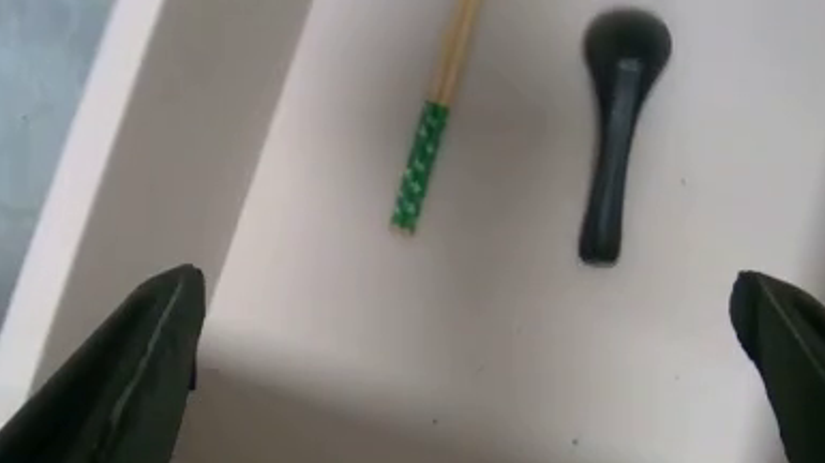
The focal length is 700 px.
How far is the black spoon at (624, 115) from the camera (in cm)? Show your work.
Actual span ≈ 11.3 cm
Opposite edges: (623, 216), (627, 10)
Span in pixels = √((627 - 623)² + (216 - 10)²) = 206 px
Distance = focal length × actual span / span in pixels = 700 × 11.3 / 206 = 38.4 cm
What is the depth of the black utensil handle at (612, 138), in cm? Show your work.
Actual span ≈ 10.9 cm
Opposite edges: (597, 261), (623, 62)
Span in pixels = √((623 - 597)² + (261 - 62)²) = 201 px
Distance = focal length × actual span / span in pixels = 700 × 10.9 / 201 = 38.0 cm
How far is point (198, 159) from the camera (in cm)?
33.0
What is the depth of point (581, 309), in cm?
39.1
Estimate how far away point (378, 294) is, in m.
0.396
